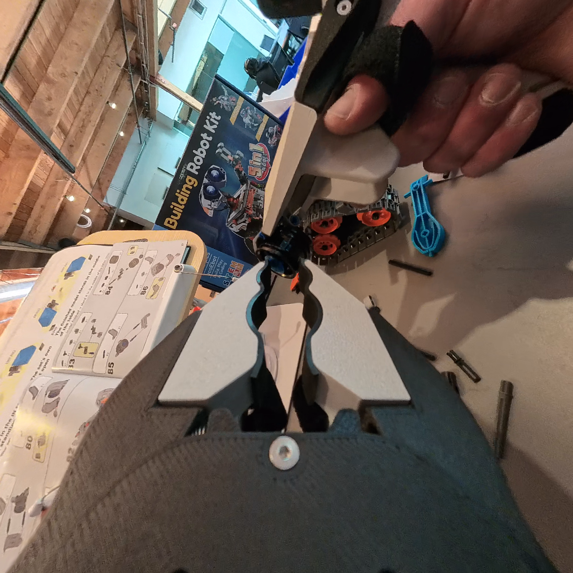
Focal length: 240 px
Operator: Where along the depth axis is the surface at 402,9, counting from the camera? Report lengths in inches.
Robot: approx. 3.8 inches
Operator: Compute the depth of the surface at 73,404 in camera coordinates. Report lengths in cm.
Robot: approx. 24.1 centimetres
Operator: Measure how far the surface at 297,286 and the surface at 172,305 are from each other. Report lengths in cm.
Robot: approx. 18.6 centimetres
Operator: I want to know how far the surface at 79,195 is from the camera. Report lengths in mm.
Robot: approx. 4924 millimetres
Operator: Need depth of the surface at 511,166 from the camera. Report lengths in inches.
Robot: approx. 7.4 inches
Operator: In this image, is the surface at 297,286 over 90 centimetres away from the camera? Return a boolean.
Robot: false
